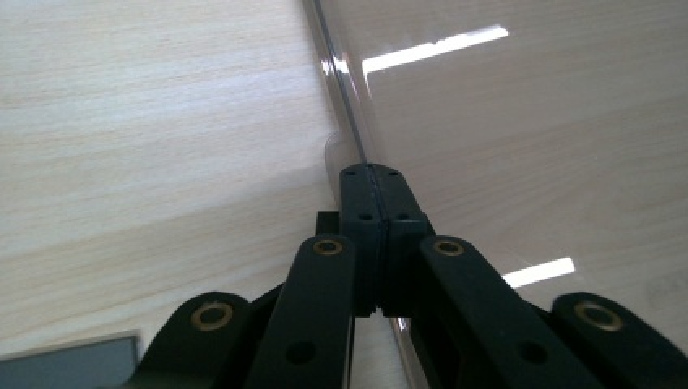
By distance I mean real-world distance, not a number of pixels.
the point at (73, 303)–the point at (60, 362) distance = 1.6 cm.
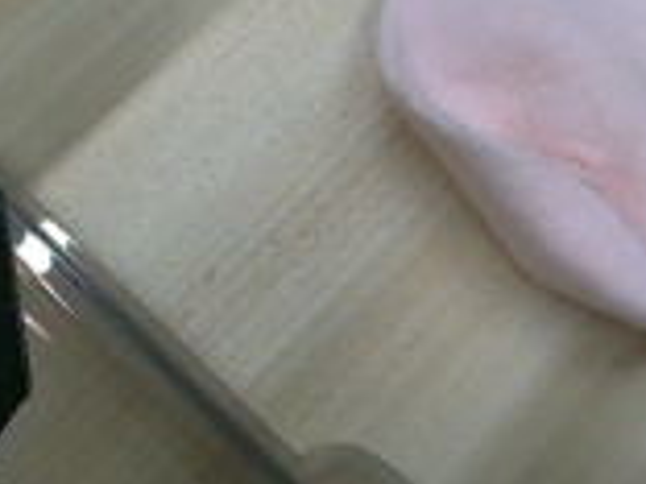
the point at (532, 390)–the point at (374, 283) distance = 2.8 cm.
